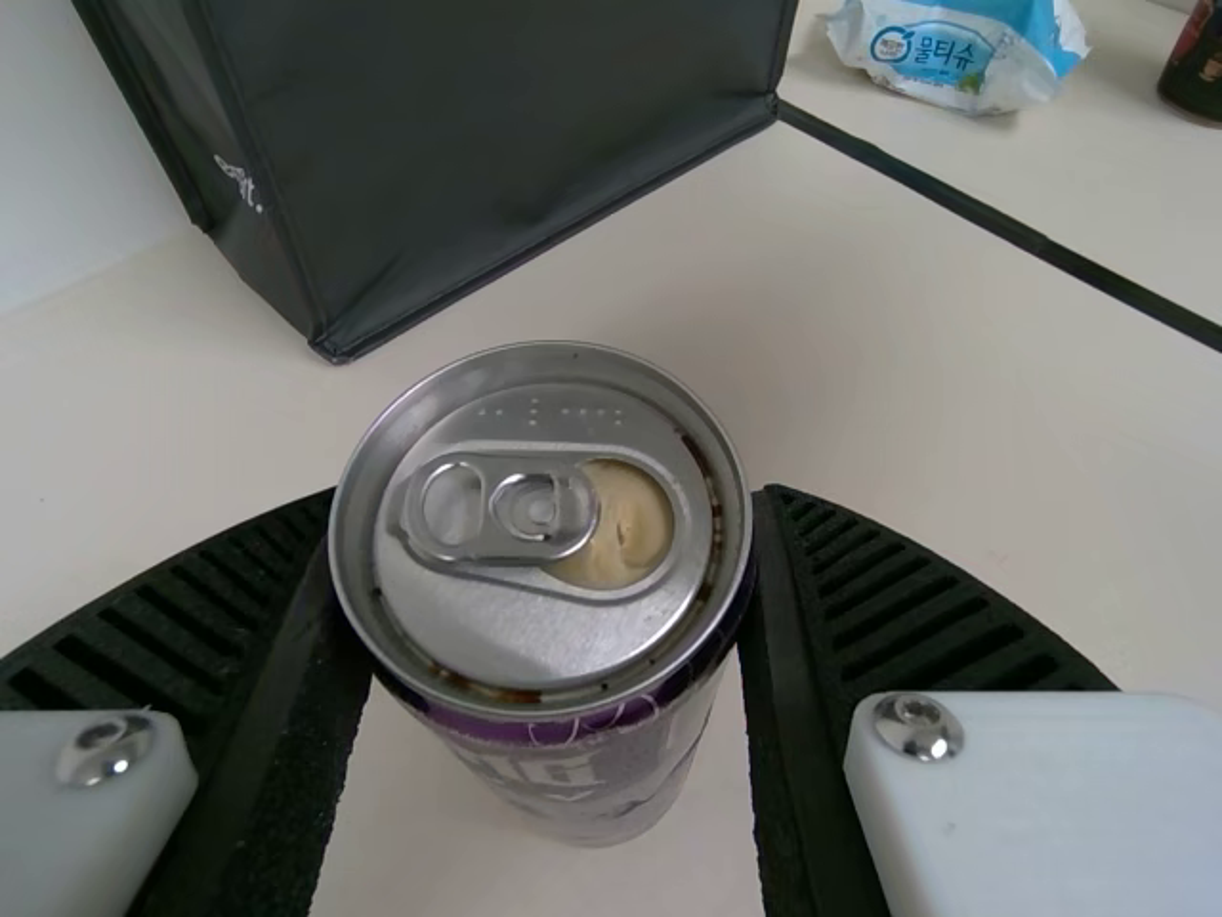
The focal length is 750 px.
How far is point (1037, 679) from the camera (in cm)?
7.9
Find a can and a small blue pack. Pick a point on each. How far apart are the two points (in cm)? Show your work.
Can: pixel (541, 535), depth ≈ 10.0 cm
Small blue pack: pixel (969, 56), depth ≈ 40.0 cm
Gap across the image ≈ 30.2 cm
Depth gap = 40.0 - 10.0 = 30.0 cm
Straight-line distance = √(gap across the image² + depth gap²) = √(30.2² + 30.0²) = 42.6 cm
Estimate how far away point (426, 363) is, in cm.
29.9
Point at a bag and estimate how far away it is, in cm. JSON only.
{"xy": [375, 153], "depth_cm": 26.9}
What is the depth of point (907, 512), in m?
0.26
